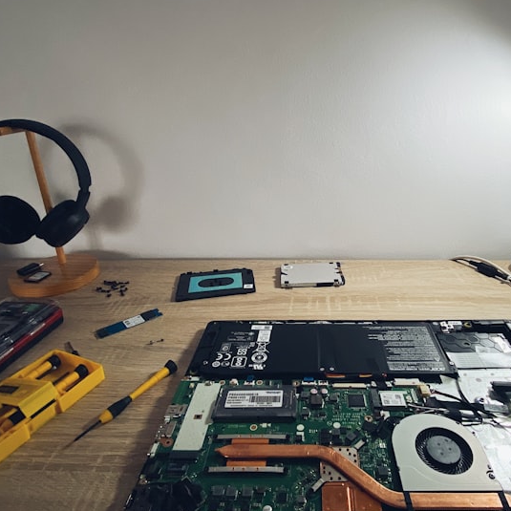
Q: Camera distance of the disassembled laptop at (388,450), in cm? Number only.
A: 39.5
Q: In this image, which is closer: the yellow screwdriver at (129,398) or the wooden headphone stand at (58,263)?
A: yellow screwdriver
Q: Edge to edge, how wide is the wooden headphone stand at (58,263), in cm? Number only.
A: 11.1
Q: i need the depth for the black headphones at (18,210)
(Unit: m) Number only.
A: 0.603
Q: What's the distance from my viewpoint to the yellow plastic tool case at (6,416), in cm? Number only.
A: 41.9
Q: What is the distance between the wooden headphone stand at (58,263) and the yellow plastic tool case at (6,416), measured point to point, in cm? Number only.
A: 29.9
